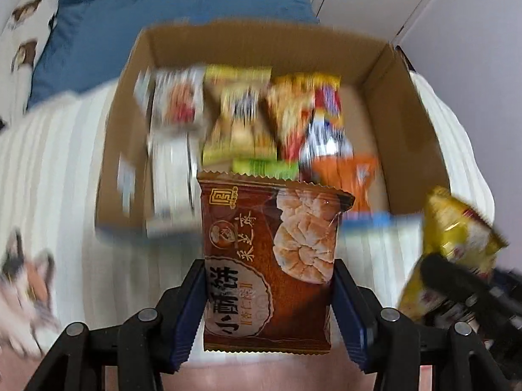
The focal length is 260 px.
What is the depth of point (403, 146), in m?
0.332
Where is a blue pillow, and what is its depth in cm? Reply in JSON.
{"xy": [163, 10], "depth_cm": 103.4}
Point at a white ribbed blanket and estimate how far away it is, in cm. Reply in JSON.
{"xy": [49, 171], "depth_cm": 27.7}
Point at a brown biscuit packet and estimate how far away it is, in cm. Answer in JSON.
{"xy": [270, 260], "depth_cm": 9.9}
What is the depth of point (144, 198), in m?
0.301
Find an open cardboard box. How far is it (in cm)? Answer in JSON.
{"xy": [265, 40], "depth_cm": 32.0}
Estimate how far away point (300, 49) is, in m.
0.339
